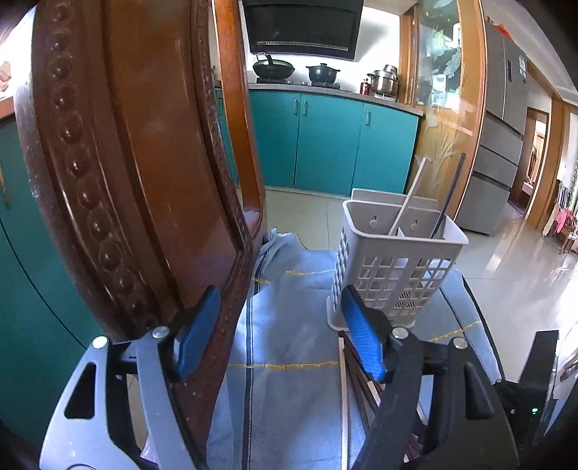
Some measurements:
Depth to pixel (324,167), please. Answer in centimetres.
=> Close to 152.1 cm.
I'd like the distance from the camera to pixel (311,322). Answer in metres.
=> Close to 0.278 m.
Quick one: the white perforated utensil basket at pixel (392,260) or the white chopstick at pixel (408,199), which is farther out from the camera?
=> The white chopstick sits farther back.
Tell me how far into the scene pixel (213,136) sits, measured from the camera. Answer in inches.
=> Close to 6.8 in.
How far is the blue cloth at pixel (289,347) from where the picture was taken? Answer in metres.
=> Roughly 0.245 m from the viewpoint.
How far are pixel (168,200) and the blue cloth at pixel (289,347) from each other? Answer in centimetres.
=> The distance is about 21.7 cm.
